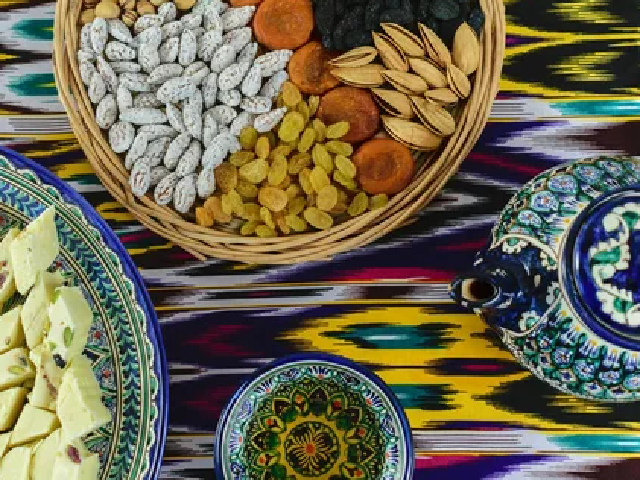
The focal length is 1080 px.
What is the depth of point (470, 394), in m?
0.625
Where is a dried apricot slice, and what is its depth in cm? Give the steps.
Position in the image: (350, 111)
Edges: (326, 94), (377, 129)
Apparent span = √((377 - 326)² + (129 - 94)²) = 62 px
Real span ≈ 3.6 cm
Depth = focal length × real span / apparent span = 1080 × 3.6 / 62 = 62.7 cm
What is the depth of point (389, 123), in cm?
61.7
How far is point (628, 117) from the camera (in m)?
0.644
